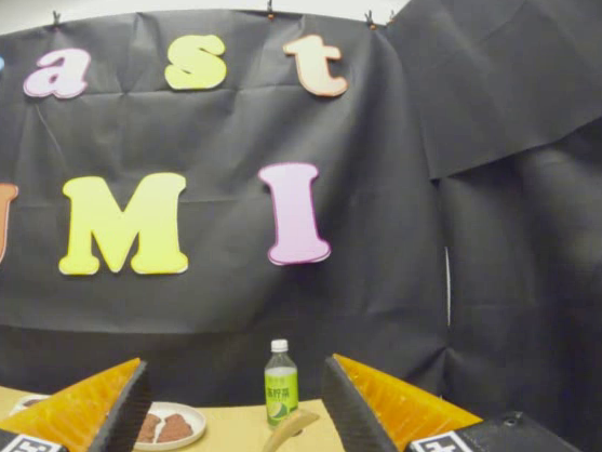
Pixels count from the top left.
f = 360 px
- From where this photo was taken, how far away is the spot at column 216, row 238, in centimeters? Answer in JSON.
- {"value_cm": 89.0}
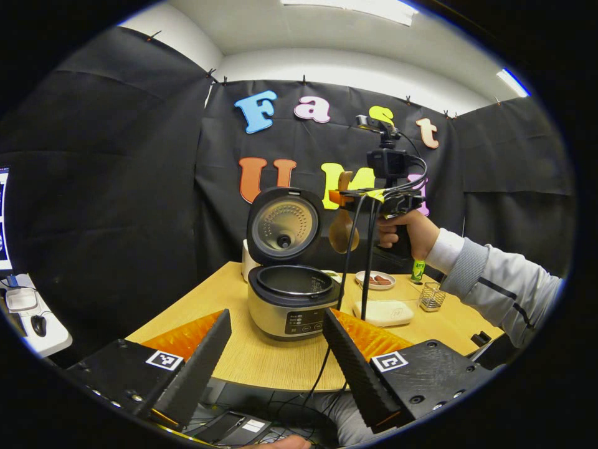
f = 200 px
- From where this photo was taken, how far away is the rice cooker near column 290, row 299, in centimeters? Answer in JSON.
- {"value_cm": 38.7}
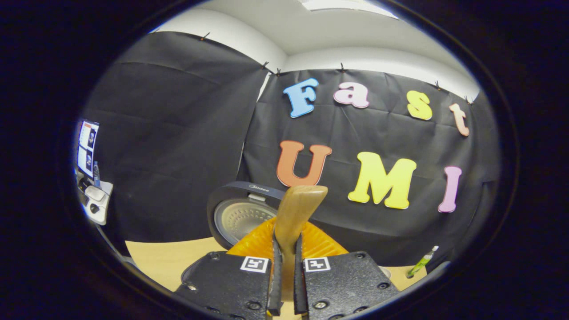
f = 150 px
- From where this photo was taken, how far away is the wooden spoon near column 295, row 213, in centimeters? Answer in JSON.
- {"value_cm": 9.8}
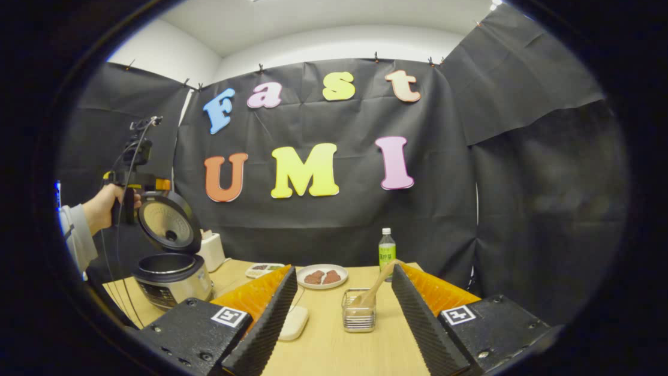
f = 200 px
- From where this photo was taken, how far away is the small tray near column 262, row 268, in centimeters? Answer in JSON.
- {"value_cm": 75.2}
